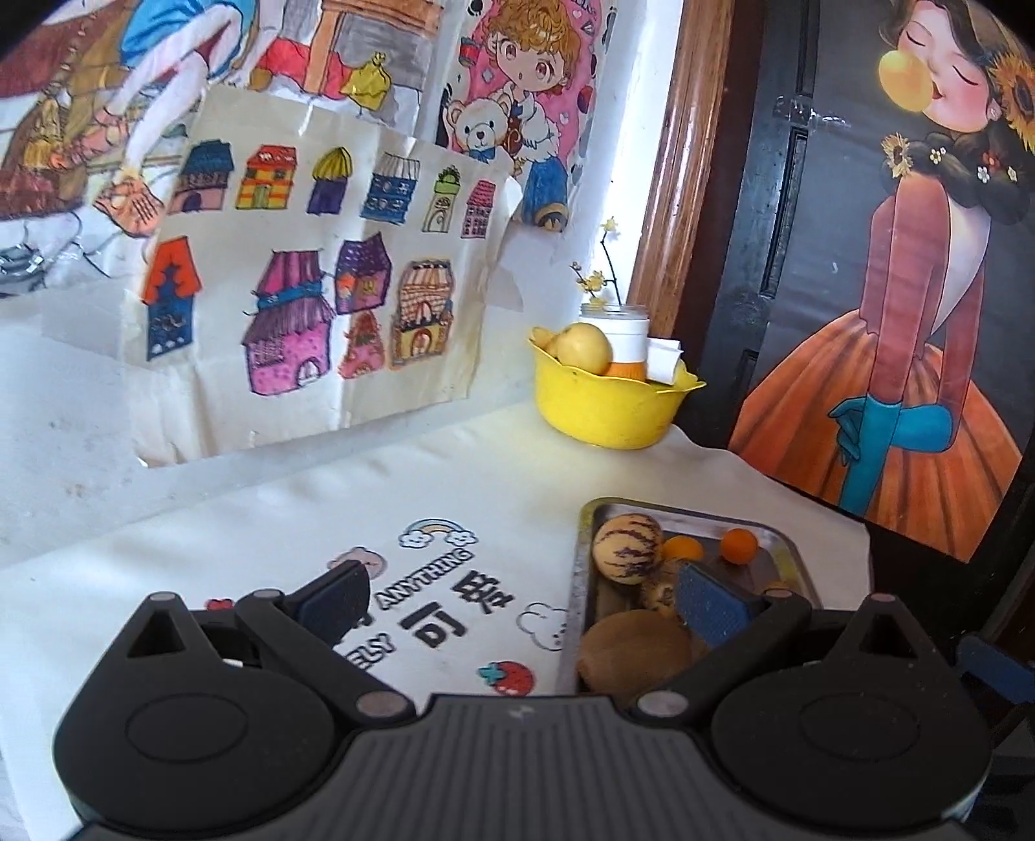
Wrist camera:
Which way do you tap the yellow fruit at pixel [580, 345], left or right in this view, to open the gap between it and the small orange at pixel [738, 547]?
left
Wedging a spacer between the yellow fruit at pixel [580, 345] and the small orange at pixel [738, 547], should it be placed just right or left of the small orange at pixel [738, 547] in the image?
left
